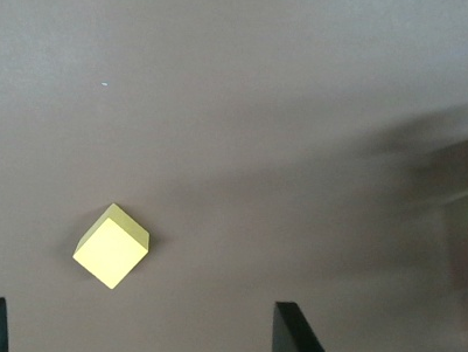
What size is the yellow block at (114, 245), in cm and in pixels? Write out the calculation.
True size ≈ 7.7 cm
Endpoints: (90, 272), (135, 222)
Size in the image = √((135 - 90)² + (272 - 222)²) = 67 px
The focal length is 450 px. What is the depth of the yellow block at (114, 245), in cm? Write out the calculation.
Depth = focal length · true size / size in the image = 450 · 7.7 / 67 = 51.7 cm
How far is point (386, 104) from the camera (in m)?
0.551
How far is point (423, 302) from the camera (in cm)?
59.8
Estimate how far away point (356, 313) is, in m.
0.598
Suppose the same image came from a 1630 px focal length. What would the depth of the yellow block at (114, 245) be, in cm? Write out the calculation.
Depth = focal length · true size / size in the image = 1630 · 7.7 / 67 = 187.3 cm
